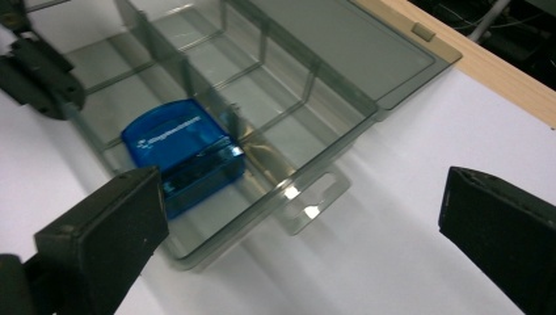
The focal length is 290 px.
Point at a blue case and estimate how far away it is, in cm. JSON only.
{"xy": [176, 141], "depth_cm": 15.6}
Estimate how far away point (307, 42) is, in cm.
24.4
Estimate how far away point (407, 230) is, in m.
0.167
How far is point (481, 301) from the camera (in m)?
0.151
